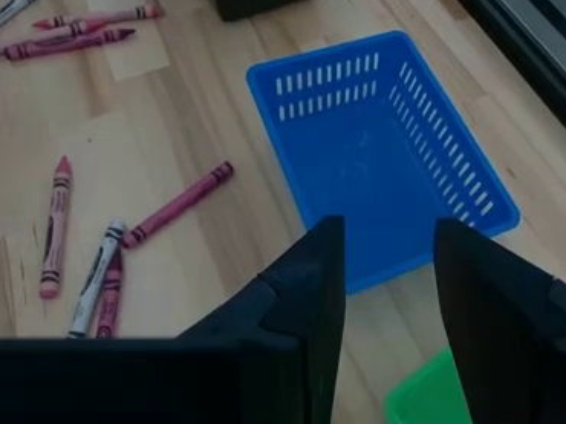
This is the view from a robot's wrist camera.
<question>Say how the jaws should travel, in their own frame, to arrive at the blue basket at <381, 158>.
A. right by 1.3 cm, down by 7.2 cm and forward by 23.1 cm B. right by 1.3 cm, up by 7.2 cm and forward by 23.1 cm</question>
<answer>A</answer>
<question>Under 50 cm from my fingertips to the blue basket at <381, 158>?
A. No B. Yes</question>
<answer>B</answer>
